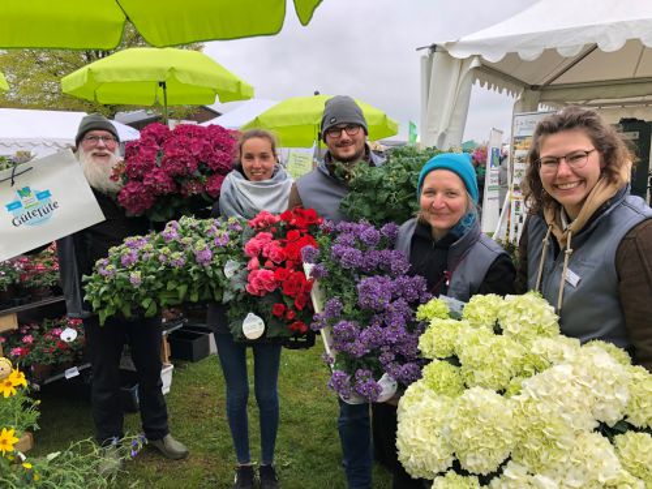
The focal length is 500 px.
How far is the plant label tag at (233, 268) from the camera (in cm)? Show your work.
Edges: (230, 259), (230, 278)
Physical size ≈ 8.4 cm
Apparent size = 278 - 259 = 19 px
Distance = focal length · physical size / apparent size = 500 · 8.4 / 19 = 221.1 cm
